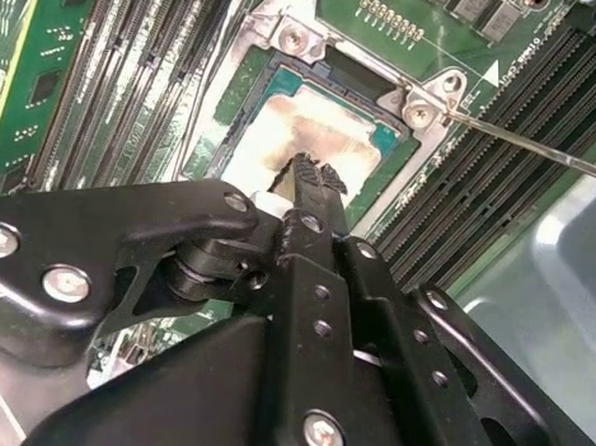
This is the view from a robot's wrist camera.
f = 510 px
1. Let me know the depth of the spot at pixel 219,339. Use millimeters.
The depth is 77mm.
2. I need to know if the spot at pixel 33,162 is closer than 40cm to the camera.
yes
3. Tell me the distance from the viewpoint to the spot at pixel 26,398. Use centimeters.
It's 6cm away.
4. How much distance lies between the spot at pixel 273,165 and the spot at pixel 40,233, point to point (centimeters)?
It comes to 10cm.
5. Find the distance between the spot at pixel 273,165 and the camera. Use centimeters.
Roughly 17cm from the viewpoint.
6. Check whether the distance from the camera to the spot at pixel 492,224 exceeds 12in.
no
